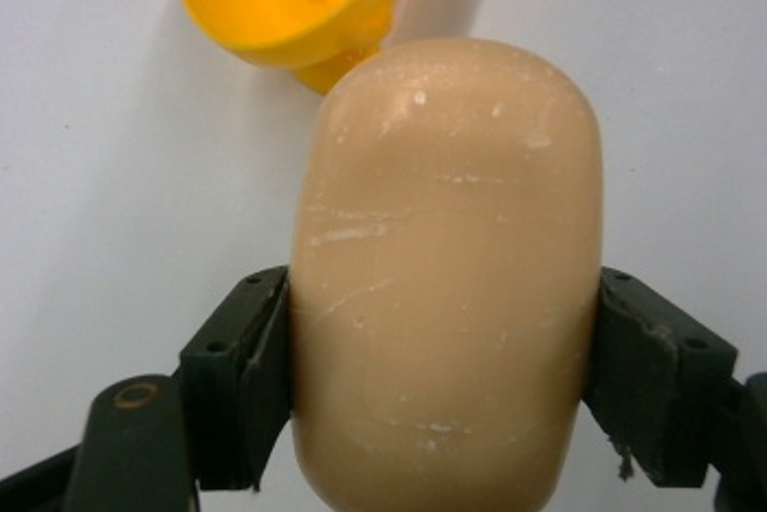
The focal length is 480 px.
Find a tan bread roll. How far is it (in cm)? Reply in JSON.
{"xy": [447, 260], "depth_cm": 7.8}
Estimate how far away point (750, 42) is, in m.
0.186
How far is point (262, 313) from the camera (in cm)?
8.2
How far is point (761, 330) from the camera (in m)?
0.164
